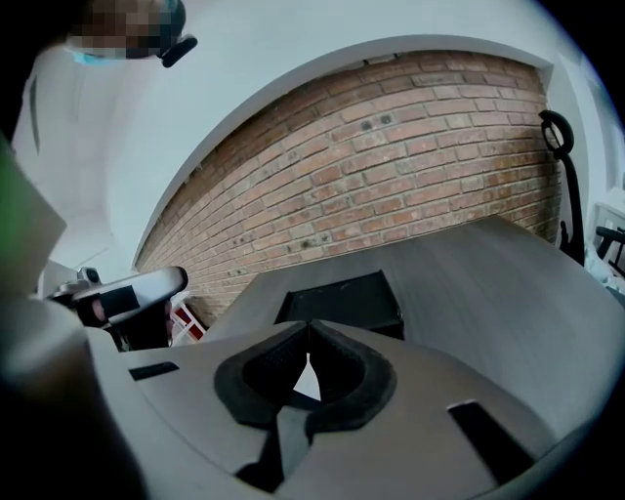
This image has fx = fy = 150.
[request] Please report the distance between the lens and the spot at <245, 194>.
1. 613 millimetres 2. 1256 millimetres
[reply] 1
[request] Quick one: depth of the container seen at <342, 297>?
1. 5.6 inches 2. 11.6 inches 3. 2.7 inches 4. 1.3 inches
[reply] 2
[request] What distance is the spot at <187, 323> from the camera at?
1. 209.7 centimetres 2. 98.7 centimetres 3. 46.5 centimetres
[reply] 2
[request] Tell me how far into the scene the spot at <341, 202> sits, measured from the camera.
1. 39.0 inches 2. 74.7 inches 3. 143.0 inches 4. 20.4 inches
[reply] 4
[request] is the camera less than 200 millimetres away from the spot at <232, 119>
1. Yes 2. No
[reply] 2
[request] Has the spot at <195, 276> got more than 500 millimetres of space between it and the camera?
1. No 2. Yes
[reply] 2
